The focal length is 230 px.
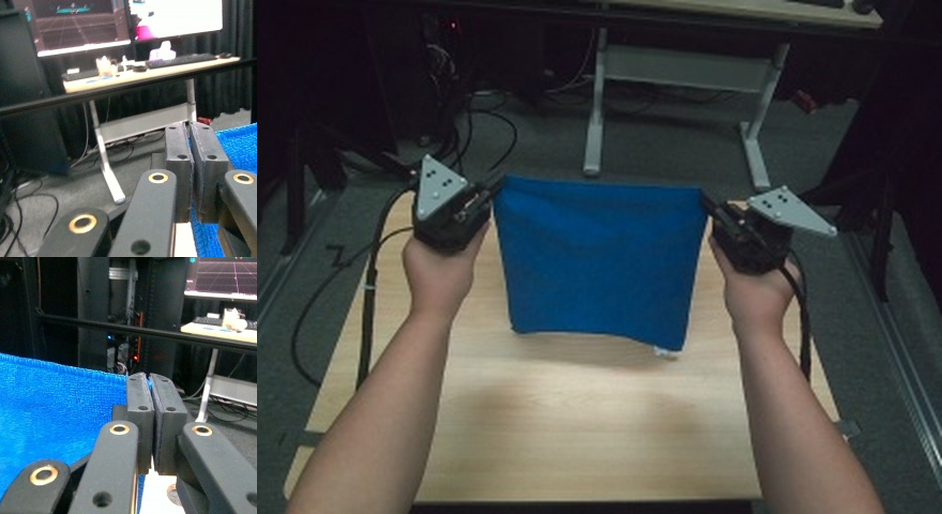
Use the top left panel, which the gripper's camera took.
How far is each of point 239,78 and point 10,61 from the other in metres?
2.110

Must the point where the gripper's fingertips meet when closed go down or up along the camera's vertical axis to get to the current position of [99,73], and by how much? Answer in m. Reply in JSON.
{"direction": "up", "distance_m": 0.288}

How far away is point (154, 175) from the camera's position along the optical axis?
0.073 m

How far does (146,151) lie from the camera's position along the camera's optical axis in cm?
197.0

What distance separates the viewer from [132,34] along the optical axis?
4.926 ft

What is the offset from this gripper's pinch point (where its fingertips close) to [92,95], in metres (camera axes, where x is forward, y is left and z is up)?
(0.876, 0.169, 0.141)

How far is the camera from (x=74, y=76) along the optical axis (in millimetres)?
1335

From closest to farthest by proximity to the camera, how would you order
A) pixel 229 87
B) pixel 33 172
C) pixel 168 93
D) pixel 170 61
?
1. pixel 170 61
2. pixel 33 172
3. pixel 168 93
4. pixel 229 87

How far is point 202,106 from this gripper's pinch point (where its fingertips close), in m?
2.347

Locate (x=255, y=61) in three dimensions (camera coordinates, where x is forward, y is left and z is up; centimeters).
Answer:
(121.3, -71.2, 37.8)

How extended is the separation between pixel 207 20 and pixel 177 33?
9.35 inches

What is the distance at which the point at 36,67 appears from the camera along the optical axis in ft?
4.275

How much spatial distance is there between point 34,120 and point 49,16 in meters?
0.593

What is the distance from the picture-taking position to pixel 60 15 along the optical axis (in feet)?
4.382

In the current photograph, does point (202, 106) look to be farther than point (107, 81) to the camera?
Yes

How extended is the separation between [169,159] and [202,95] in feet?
7.721

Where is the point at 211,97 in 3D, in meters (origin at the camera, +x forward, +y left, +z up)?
(2.336, -0.870, 0.320)

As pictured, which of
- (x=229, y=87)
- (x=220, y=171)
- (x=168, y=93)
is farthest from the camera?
(x=229, y=87)

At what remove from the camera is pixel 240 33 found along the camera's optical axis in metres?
2.213

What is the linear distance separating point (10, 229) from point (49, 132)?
0.578 meters

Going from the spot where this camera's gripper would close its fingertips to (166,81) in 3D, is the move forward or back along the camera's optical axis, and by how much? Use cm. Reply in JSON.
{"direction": "forward", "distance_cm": 96.9}

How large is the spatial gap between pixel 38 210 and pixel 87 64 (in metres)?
0.991

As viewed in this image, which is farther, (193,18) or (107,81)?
(193,18)

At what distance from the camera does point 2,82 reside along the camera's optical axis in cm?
151.9

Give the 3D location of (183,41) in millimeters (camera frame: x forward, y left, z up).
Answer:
(2019, -493, 779)

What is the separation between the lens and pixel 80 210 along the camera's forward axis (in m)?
0.063

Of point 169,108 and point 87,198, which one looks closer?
point 87,198
